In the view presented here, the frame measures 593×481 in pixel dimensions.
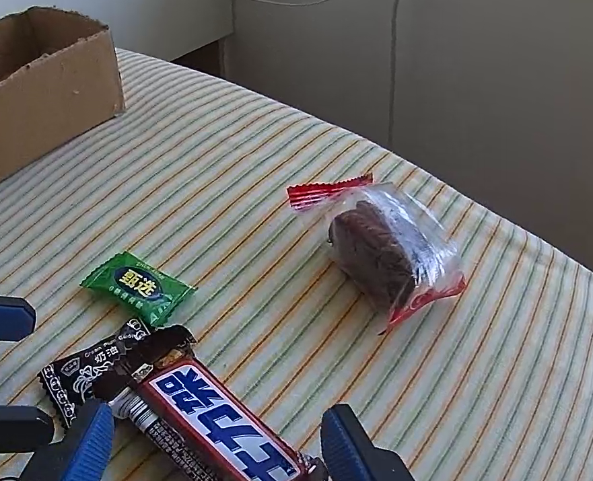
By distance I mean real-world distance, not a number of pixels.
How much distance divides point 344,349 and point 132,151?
16.1 cm

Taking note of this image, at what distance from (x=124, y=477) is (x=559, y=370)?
7.53 inches

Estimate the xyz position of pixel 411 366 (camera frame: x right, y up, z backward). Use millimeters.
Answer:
(48, -48, -157)

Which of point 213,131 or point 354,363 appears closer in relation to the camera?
point 354,363

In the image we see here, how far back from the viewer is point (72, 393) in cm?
12.5

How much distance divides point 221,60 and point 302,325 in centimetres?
66.6

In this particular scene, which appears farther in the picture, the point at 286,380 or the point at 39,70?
the point at 39,70

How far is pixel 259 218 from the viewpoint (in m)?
0.198

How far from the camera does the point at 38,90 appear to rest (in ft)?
0.618

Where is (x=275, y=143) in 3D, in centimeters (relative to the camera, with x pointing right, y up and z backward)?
(-1.1, 5.6, -23.7)

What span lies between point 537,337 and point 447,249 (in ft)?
0.228

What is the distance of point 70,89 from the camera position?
207 millimetres

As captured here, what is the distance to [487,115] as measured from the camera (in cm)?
49.1

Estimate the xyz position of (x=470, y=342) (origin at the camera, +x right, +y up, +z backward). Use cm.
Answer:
(7.7, -4.1, -16.6)

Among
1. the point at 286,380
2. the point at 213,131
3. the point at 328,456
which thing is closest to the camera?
the point at 328,456

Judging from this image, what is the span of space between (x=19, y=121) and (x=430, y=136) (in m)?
0.514

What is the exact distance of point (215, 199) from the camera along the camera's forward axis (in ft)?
0.667

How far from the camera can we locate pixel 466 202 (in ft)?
0.731

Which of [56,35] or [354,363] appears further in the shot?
[56,35]

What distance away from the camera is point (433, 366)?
0.516 feet

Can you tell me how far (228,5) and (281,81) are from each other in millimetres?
161

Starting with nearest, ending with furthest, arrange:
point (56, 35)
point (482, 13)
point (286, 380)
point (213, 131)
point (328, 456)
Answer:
point (328, 456)
point (286, 380)
point (213, 131)
point (56, 35)
point (482, 13)

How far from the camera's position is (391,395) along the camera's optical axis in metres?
0.148
